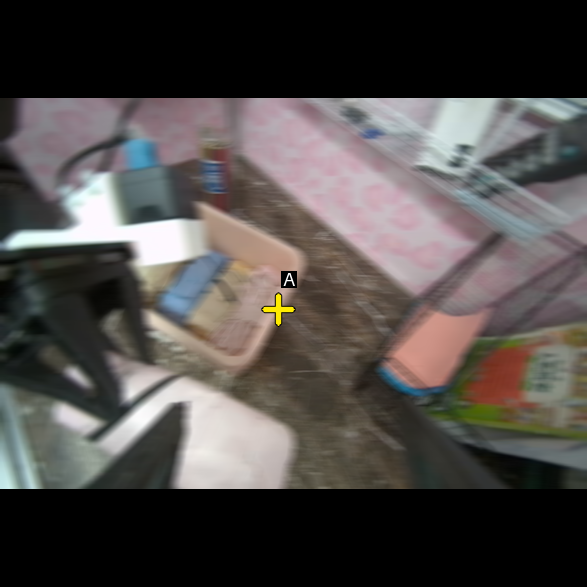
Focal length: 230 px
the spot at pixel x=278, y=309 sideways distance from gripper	Left by 0.9 cm.
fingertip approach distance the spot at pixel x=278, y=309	21.5 cm.
